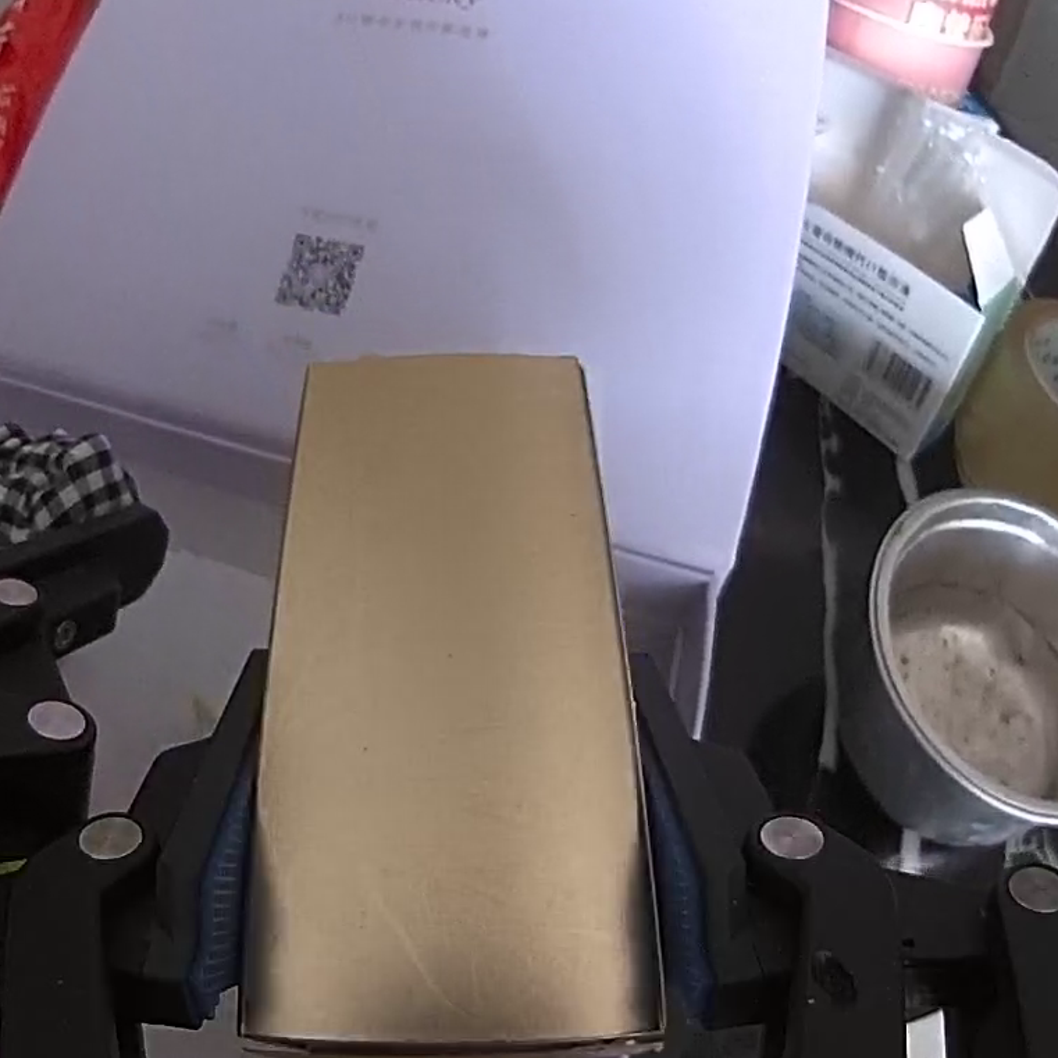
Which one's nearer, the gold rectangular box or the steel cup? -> The gold rectangular box.
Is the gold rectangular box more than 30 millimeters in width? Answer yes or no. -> Yes.
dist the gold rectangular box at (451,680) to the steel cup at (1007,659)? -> 212 millimeters.
